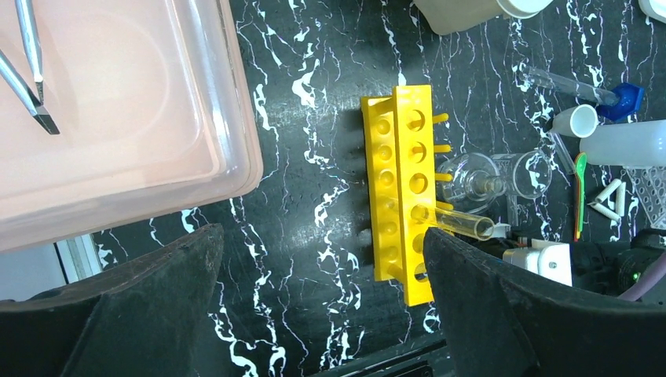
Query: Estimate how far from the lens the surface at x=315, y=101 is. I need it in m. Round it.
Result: 0.40 m
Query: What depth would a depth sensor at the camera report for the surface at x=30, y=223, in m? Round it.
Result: 0.17 m
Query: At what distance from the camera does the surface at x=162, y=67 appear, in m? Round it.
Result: 0.17 m
